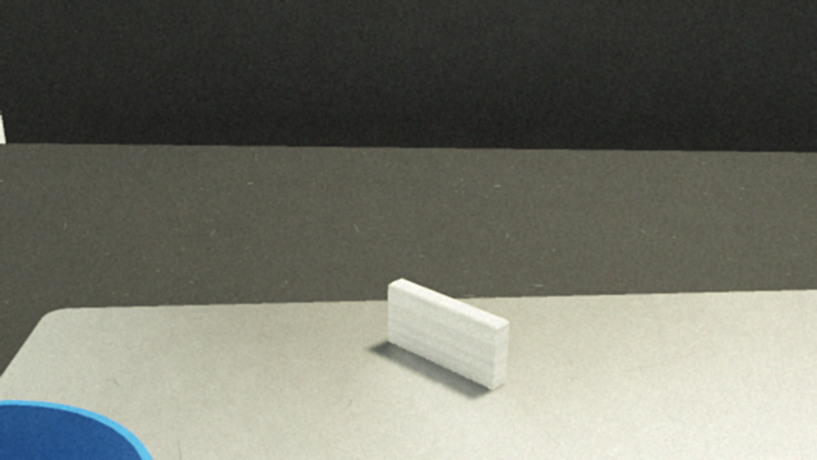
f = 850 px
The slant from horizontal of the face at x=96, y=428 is 89°.
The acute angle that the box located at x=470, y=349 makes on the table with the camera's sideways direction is 43°.
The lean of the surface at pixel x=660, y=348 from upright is 90°.
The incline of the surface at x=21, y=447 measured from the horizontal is 89°.
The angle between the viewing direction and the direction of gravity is 70°.
